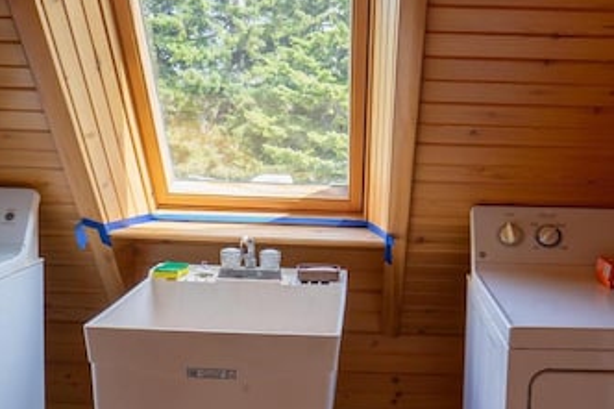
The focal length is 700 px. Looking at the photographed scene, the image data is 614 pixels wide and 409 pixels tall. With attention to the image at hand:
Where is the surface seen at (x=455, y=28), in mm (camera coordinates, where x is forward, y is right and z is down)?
(1612, 348, -411)

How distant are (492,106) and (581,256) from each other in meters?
0.52

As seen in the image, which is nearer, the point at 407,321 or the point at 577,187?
the point at 577,187

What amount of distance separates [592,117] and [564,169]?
0.19 m

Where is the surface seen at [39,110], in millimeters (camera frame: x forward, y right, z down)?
(1937, -707, -252)

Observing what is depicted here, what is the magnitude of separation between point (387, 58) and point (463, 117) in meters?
0.26

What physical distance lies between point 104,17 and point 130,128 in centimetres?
36

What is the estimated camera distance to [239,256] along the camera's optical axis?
204cm

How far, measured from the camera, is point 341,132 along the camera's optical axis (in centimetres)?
230

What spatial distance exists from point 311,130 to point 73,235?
815 mm

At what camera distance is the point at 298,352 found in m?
1.49

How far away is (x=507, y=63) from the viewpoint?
1.67m

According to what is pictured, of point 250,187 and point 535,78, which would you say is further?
point 250,187

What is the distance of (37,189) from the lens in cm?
216

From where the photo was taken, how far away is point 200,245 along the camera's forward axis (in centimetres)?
232

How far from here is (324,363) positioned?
4.89ft

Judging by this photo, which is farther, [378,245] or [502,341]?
[378,245]

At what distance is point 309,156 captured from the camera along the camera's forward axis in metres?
2.35

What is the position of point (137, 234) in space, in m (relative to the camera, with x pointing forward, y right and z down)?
(2.20, -0.51, 0.09)

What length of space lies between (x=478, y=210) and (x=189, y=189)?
3.29 ft

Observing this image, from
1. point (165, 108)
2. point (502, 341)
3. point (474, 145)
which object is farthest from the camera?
point (165, 108)

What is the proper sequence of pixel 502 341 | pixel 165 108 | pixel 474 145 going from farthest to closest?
pixel 165 108 → pixel 474 145 → pixel 502 341

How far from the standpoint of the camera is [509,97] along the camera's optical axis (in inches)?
68.8
